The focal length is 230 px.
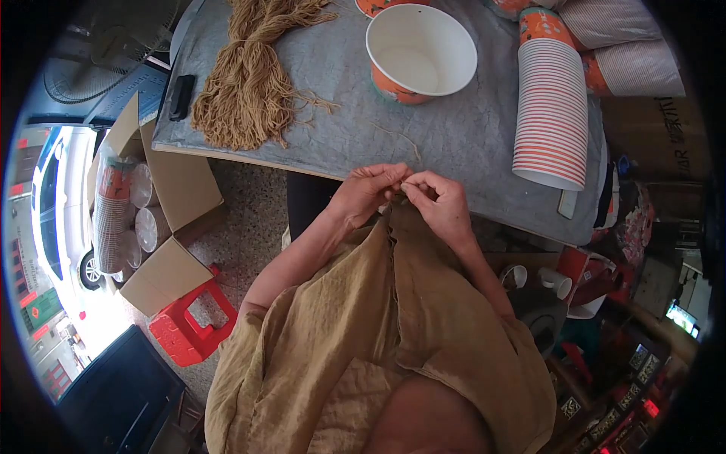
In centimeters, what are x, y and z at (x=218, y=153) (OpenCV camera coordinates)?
(-28.8, -14.3, 38.3)

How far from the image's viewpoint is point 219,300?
41.61 inches

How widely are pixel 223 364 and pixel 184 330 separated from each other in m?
0.86

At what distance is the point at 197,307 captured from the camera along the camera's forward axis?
114.5cm

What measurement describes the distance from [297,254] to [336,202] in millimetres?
100

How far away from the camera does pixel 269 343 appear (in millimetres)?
203

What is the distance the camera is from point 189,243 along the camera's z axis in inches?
39.98

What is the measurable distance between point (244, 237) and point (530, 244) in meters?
1.57

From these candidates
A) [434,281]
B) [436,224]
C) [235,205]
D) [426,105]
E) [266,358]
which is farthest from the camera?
[235,205]

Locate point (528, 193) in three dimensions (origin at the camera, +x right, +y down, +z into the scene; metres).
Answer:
(0.392, -0.076, 0.447)

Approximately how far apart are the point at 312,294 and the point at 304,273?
0.12 metres

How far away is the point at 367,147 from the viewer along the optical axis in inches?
16.00

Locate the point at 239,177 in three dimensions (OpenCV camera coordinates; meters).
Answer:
(-0.617, -0.242, 1.030)

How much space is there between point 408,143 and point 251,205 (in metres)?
0.92

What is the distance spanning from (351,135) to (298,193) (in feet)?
0.78

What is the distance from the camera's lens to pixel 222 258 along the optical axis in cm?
111.6

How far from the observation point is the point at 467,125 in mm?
403

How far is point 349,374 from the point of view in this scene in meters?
0.17

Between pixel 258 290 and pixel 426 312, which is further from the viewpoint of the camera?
pixel 258 290

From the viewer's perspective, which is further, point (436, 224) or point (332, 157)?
point (332, 157)

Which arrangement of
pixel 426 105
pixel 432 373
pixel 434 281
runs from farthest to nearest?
pixel 426 105, pixel 434 281, pixel 432 373

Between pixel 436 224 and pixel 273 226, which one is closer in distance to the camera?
pixel 436 224

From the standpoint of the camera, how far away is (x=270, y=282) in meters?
0.33
